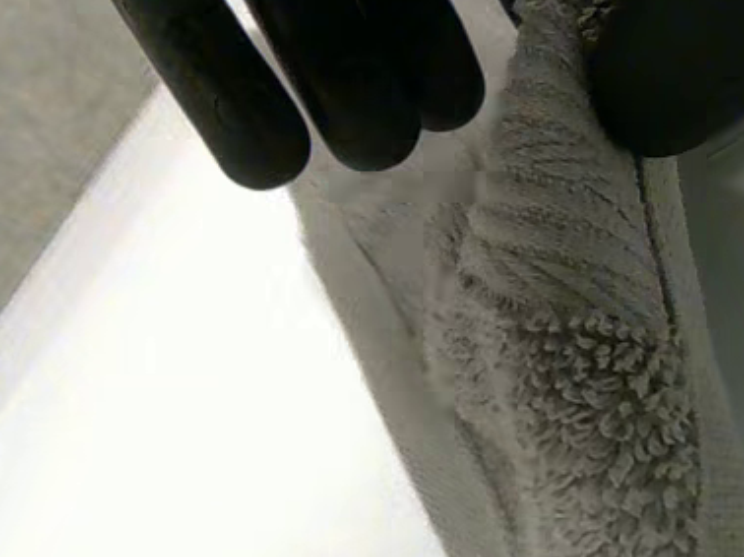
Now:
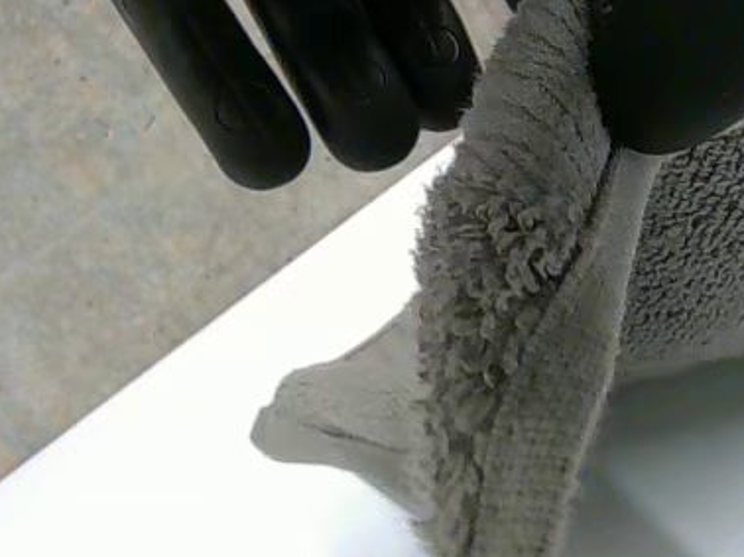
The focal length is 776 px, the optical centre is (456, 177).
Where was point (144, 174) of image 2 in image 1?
out of view
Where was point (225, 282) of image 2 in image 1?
[101, 118]
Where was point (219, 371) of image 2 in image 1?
[123, 187]
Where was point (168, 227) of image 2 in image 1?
[14, 77]
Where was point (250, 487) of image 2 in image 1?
[181, 241]
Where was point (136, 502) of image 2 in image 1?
[80, 319]
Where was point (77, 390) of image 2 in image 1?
out of view
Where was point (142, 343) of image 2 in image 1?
[40, 206]
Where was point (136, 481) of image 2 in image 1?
[75, 305]
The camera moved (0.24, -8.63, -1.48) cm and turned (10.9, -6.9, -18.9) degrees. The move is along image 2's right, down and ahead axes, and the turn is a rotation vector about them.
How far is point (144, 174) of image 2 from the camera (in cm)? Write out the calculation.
Match in image 1: out of view, so can't triangulate
Estimated depth ≈ 56.6 cm
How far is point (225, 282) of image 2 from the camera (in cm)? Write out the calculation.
Match in image 1: (101, 118)
Lens distortion: small
Without the rotation = (101, 118) rotated by (-10.9, 6.9, 18.9) degrees = (222, 171)
Disparity in y = 171 − 282 = -111 px
Pixels from centre = 171 − 177 = -6 px
Depth = (focal length × move down − pixels from centre × move ahead) ÷ disparity = (776 × (-8.63) − (-6) × (-1.48)) ÷ (-111) = (-6696.88 − 8.88) ÷ (-111) = -6705.76 ÷ (-111) = 60.4 cm
